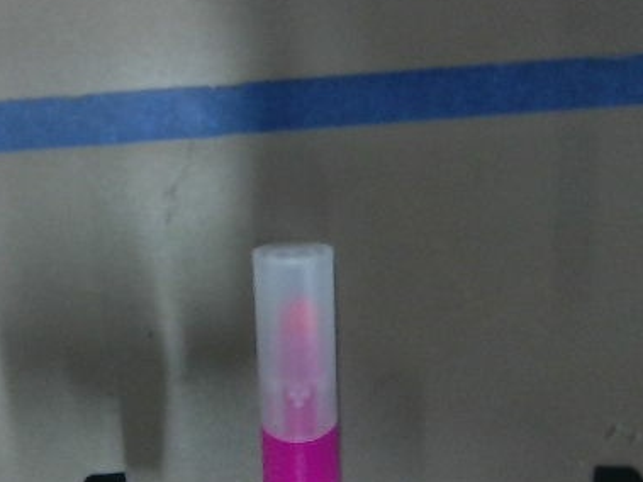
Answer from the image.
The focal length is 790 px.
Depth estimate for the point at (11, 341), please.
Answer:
16.0 centimetres.
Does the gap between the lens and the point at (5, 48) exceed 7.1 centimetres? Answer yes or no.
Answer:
Yes.
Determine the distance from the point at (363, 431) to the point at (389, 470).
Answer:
1.1 centimetres.
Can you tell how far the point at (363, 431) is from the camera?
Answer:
16.8 centimetres.
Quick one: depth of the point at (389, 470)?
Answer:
17.1 centimetres.
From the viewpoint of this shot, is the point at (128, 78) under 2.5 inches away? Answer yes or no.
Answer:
No.
